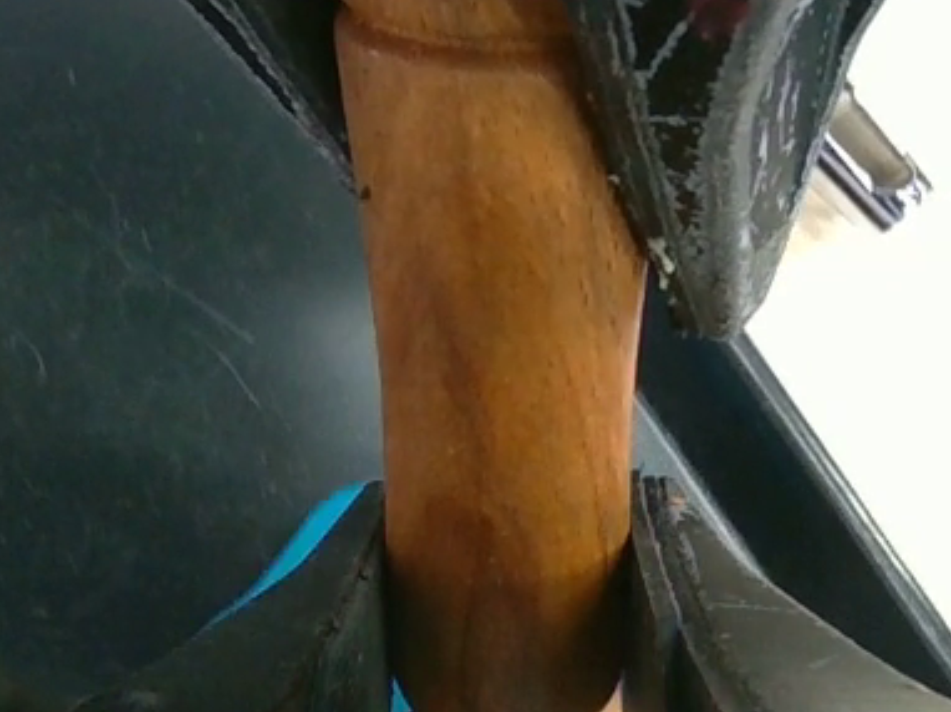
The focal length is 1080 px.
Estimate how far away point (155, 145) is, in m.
0.200
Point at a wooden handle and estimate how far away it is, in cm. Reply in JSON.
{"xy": [504, 260], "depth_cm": 9.2}
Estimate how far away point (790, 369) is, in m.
0.234
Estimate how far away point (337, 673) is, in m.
0.091
